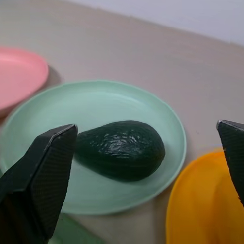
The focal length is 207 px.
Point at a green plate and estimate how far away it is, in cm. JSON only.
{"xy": [93, 105], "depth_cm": 27.2}
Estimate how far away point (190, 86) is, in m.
0.337
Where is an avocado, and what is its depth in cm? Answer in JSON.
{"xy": [121, 149], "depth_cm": 17.6}
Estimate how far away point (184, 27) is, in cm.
59.5
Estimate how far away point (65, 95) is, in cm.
27.6
